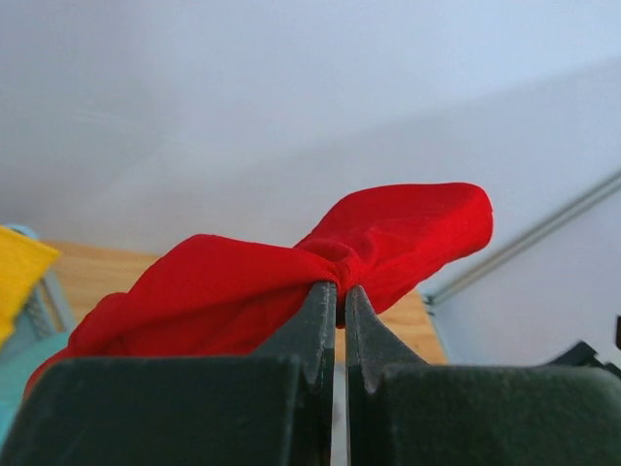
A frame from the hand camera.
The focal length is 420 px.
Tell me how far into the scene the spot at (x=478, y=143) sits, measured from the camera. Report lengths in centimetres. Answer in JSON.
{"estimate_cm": 62.2}
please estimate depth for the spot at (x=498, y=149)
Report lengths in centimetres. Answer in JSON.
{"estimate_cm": 64.8}
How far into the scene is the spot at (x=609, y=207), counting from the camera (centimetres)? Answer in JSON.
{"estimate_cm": 79.4}
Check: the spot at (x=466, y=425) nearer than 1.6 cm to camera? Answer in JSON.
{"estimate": false}
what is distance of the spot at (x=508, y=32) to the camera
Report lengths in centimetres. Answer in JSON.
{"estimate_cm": 47.1}
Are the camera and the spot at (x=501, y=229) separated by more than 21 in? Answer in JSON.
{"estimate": true}
